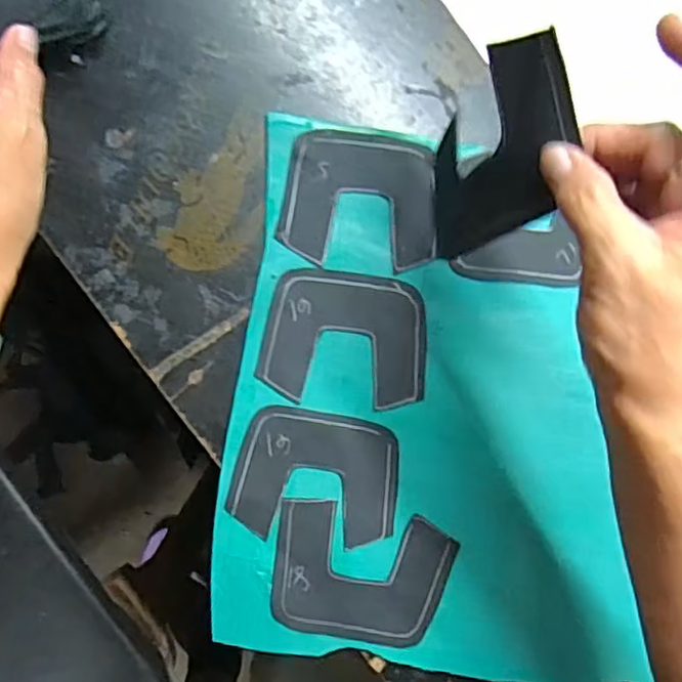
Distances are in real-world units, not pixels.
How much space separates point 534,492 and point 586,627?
0.087m

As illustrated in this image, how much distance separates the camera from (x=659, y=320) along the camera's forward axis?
0.249 m

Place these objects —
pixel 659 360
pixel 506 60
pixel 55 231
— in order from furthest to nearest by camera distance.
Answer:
pixel 55 231, pixel 506 60, pixel 659 360

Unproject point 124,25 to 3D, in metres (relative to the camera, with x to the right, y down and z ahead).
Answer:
(-0.122, -0.178, 0.383)

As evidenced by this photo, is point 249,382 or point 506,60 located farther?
point 249,382

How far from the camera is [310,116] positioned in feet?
1.319

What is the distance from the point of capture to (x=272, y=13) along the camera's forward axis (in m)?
0.401

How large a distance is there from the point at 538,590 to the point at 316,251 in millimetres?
248

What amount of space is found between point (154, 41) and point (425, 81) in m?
0.161

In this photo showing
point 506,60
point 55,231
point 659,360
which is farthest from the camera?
point 55,231

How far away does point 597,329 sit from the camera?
0.259 metres

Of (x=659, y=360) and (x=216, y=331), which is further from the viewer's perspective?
(x=216, y=331)

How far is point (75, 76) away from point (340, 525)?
0.991 ft

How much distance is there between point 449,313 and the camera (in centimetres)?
41.2

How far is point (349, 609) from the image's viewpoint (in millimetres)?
405

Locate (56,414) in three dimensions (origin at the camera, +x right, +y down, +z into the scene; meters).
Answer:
(-0.470, 0.121, 1.121)

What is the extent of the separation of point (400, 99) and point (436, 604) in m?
0.308

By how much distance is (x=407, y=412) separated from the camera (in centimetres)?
41.0

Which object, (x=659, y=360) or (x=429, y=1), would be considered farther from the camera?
(x=429, y=1)

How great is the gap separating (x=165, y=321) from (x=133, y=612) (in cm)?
39.4

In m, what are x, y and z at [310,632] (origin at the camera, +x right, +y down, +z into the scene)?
(-0.018, 0.172, 0.401)

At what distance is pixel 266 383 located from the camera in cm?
40.0

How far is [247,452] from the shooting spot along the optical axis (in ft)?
1.311
